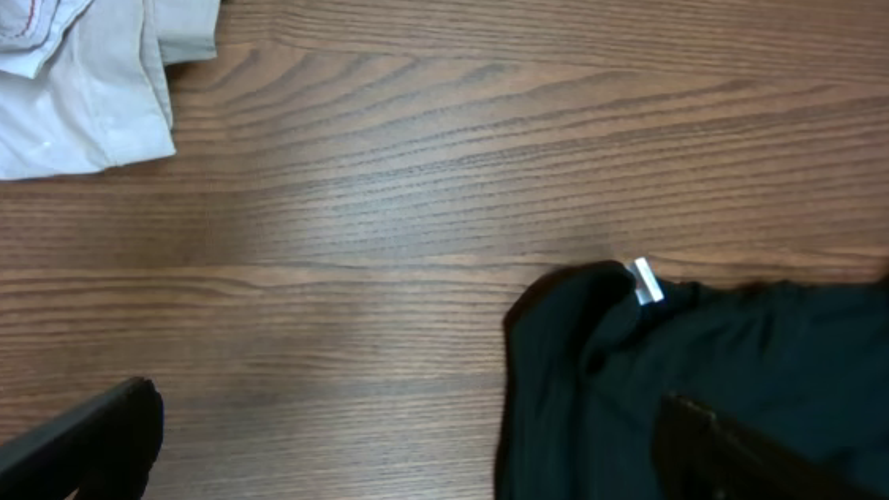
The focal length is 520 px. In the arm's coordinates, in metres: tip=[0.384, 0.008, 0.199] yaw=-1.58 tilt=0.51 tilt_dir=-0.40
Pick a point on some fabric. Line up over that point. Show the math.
Fabric: pixel (785, 352)
Where the gripper would land: (332, 289)
Offset right in the picture ≈ 0.312 m
Offset up in the picture ≈ -0.047 m
Picture right, in the arm's axes = (cos(yaw), sin(yaw)) = (cos(-1.58), sin(-1.58)) = (-0.009, -1.000)
Picture up, in the arm's axes = (-sin(yaw), cos(yaw)) = (1.000, -0.009)
Move = offset right · picture right + offset up · picture up = 0.312 · (-0.009, -1.000) + (-0.047) · (1.000, -0.009) = (-0.050, -0.312) m
Goal = tip + move = (0.384, 0.008) + (-0.050, -0.312) = (0.334, -0.304) m
Length of the move = √((-0.050)² + (-0.312)²) = 0.316 m
Already lined up (within 0.02 m)? 0.316 ≥ 0.02, so no
